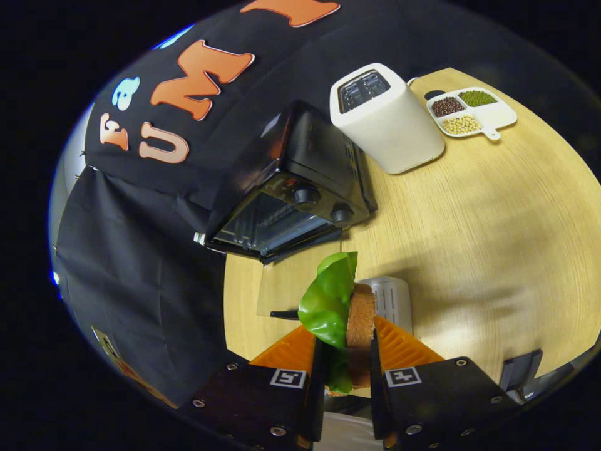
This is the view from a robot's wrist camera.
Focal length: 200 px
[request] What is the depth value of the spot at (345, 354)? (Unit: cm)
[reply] Approx. 9.3 centimeters
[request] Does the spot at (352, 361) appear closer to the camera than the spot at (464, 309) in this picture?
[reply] Yes
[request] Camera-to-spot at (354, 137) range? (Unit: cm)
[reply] Approx. 24.8 centimeters
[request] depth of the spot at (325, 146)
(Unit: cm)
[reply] Approx. 29.1 centimeters
